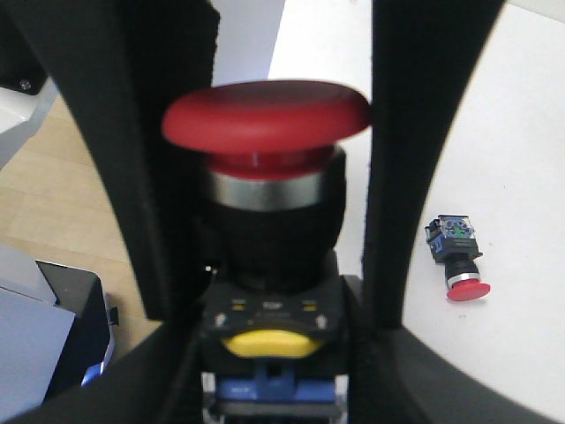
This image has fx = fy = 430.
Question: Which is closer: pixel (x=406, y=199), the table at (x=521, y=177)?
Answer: pixel (x=406, y=199)

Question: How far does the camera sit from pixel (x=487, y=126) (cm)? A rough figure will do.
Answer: 50 centimeters

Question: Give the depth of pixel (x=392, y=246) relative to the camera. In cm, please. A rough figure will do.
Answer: 8 centimeters

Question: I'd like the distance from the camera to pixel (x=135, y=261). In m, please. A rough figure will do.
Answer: 0.09 meters

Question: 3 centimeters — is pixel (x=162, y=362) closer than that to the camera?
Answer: no

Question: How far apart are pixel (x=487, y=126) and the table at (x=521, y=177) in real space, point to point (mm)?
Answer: 68 millimeters

